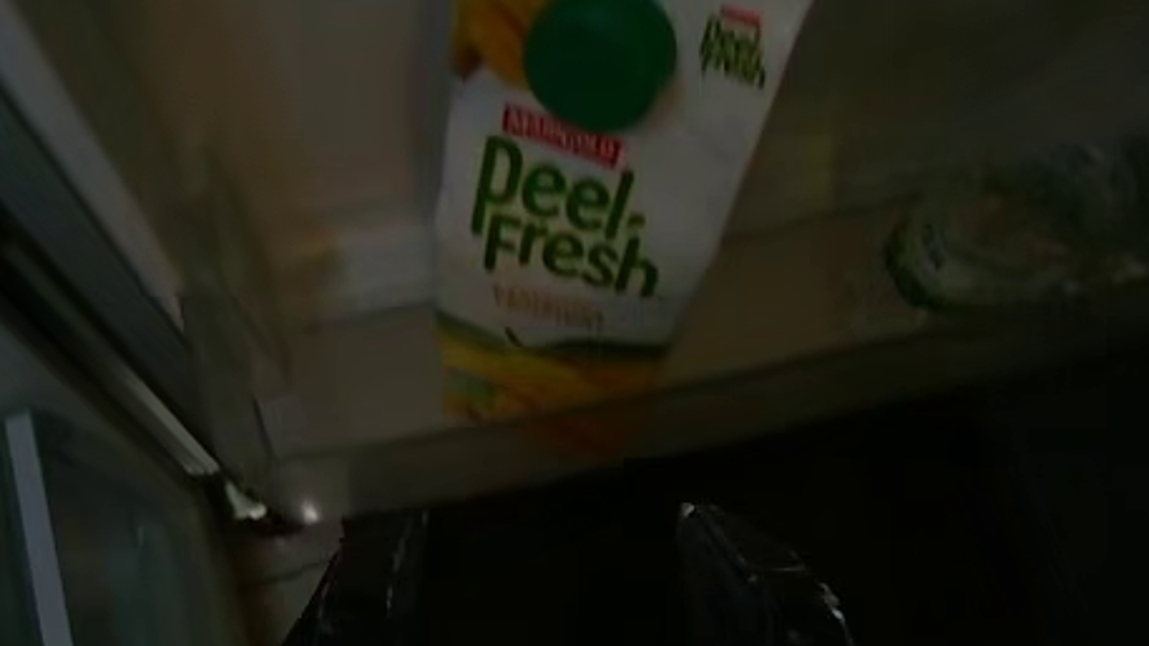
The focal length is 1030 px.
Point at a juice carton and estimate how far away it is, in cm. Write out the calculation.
Pixel: (612, 116)
Edge pixels: (450, 108), (736, 186)
Apparent size = √((736 − 450)² + (186 − 108)²) = 296 px
Actual size ≈ 6.9 cm
Depth = focal length × actual size ÷ apparent size = 1030 × 6.9 ÷ 296 = 24.0 cm
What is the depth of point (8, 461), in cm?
40.3
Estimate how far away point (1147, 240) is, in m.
0.37
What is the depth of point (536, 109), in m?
0.23
